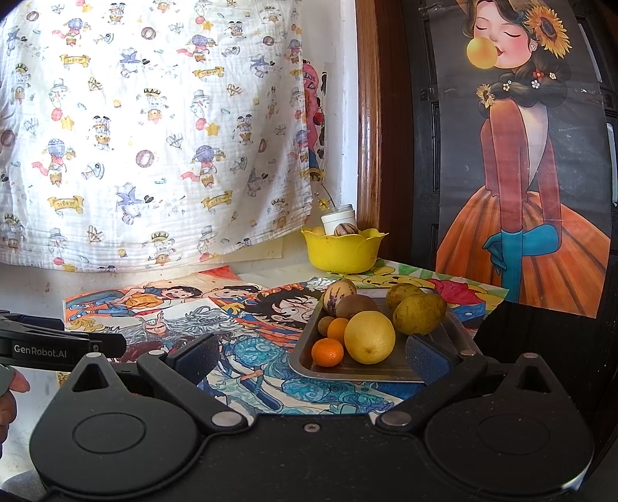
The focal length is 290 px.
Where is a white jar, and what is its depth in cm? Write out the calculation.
Location: (342, 215)
Edge pixels: (323, 225), (355, 214)
Size in pixels = √((355 - 323)² + (225 - 214)²) = 34 px
Actual size ≈ 7.9 cm
Depth = focal length × actual size / size in pixels = 290 × 7.9 / 34 = 67.4 cm
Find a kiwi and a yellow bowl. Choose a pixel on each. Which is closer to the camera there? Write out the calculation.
Kiwi: pixel (352, 304), depth ≈ 36.1 cm
Yellow bowl: pixel (346, 253), depth ≈ 64.9 cm
Depths: 36.1 < 64.9
Closer: kiwi
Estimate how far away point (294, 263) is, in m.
0.788
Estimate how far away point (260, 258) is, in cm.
71.2
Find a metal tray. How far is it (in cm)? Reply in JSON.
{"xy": [451, 335], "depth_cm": 33.2}
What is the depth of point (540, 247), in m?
0.661
